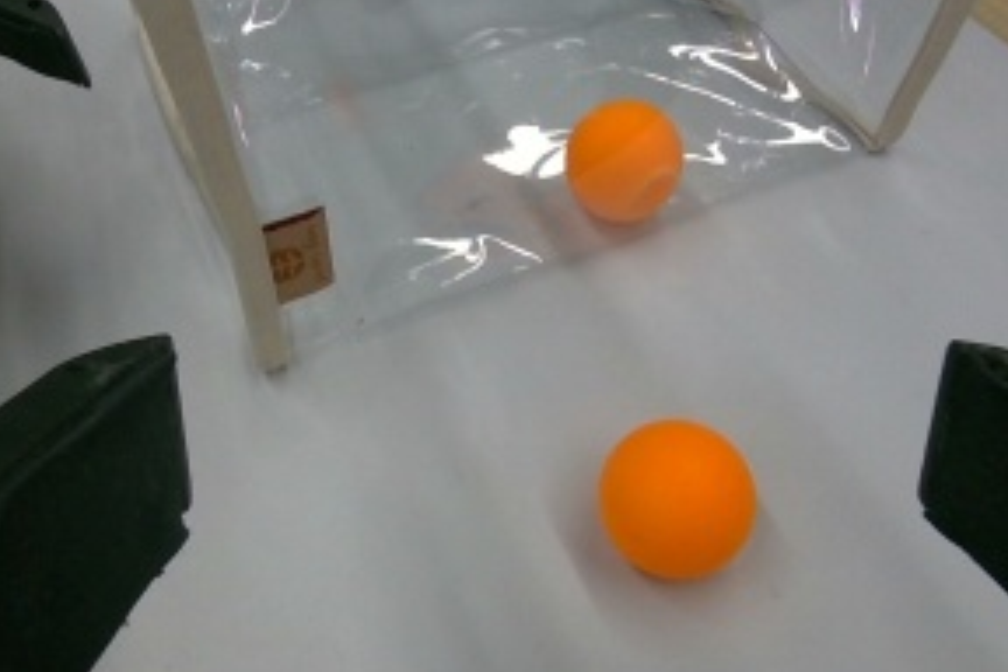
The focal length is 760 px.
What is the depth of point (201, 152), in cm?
16.2
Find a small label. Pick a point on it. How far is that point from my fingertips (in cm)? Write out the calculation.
Where the fingertips would meet: at (548, 361), depth ≈ 11.2 cm
Small label: at (295, 253), depth ≈ 20.6 cm
Forward = object depth - fingertip depth = 20.6 - 11.2 = 9.4 cm
Right of the fingertips ≈ -6.1 cm
Down from the fingertips ≈ -2.4 cm
Distance = √(forward² + right² + down²) = √(9.4² + (-6.1)² + (-2.4)²) = 11.5 cm
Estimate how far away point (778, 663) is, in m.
0.193
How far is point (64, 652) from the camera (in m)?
0.063
